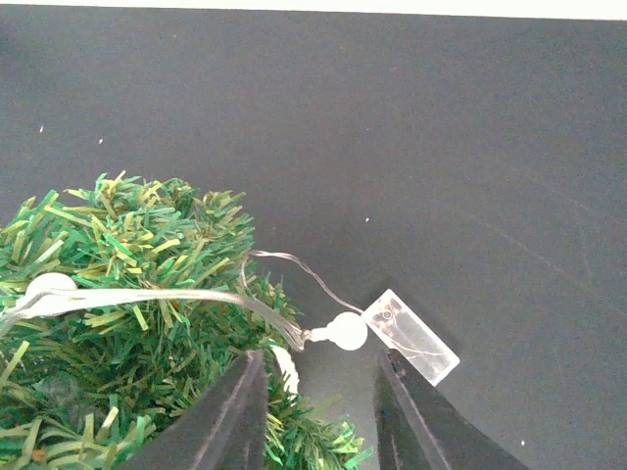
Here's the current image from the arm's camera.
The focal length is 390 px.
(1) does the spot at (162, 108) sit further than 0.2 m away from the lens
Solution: Yes.
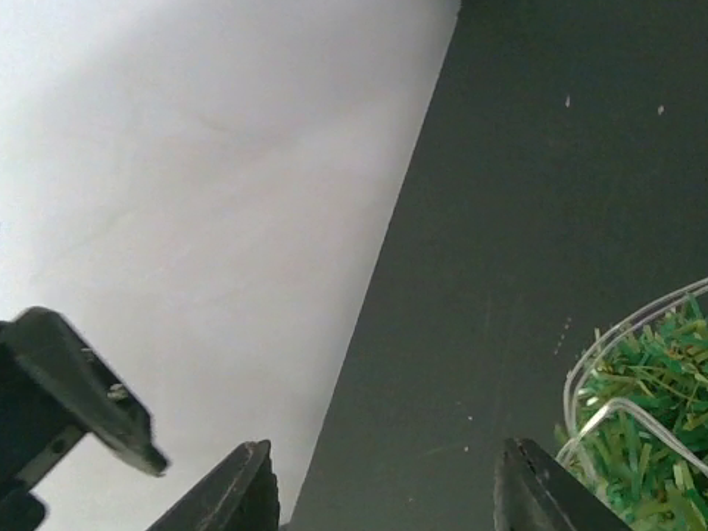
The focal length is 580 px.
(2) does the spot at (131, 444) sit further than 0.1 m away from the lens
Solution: Yes.
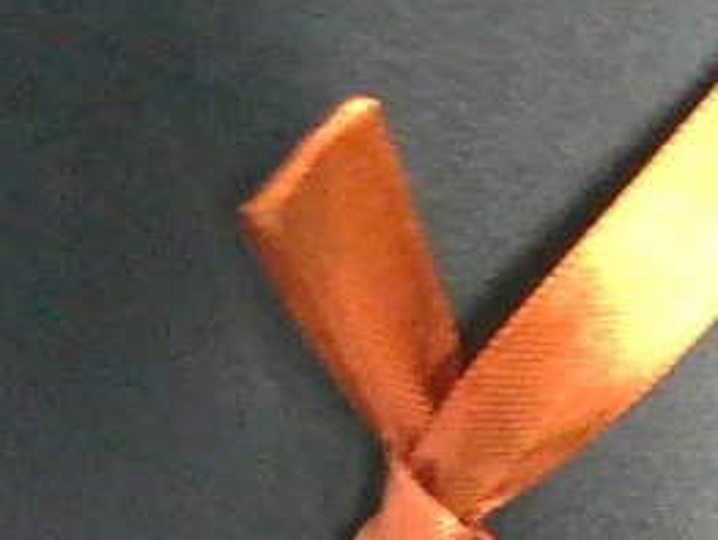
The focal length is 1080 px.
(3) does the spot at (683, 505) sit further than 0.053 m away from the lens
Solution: Yes.
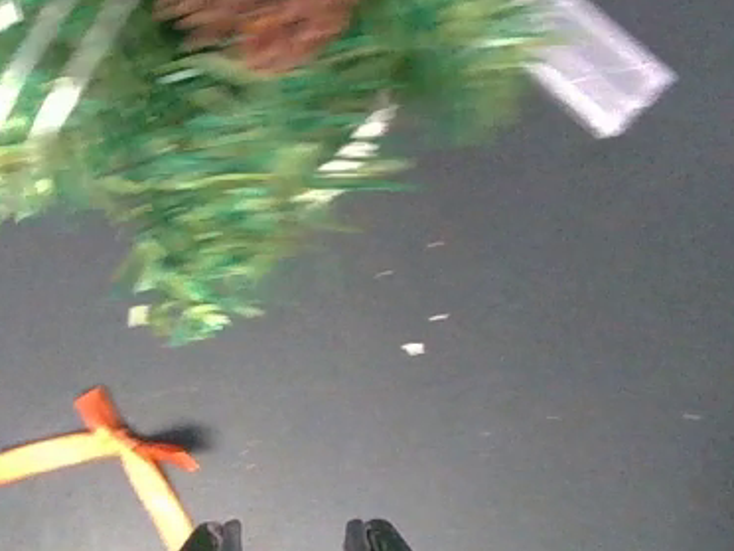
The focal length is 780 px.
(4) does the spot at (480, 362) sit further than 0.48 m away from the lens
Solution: No.
